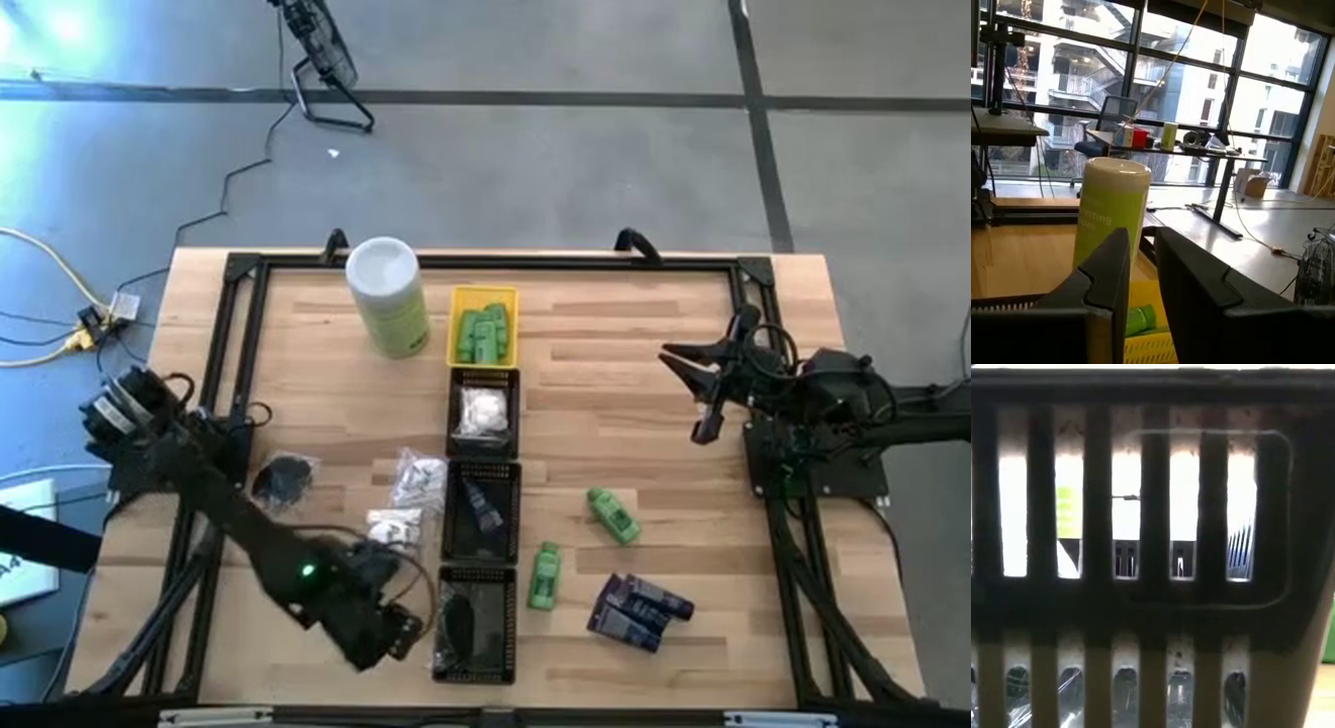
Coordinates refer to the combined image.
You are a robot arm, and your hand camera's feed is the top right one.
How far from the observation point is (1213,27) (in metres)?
3.953

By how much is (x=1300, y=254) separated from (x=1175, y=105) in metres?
2.166

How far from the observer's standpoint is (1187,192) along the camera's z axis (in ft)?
14.688

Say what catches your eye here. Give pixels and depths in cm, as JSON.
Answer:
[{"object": "tall canister", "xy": [1110, 211], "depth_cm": 48.3}]

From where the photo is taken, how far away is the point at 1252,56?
4.438 m

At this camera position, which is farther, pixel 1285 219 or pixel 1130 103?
pixel 1285 219

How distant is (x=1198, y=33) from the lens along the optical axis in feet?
13.135

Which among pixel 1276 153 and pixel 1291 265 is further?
pixel 1276 153

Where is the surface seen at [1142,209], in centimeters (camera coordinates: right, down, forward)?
(-1.8, 4.3, 51.3)

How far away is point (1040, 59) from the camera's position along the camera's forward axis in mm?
3236

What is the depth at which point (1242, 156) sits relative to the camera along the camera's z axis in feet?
11.026

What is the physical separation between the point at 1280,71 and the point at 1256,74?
0.413m

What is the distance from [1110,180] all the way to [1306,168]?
5.180 m

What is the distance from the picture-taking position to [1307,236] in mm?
3825

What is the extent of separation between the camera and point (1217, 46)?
13.646 ft

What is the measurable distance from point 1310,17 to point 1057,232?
493.7 centimetres

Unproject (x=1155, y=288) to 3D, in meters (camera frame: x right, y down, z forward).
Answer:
(0.002, 0.160, 0.497)

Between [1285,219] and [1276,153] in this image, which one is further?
[1276,153]
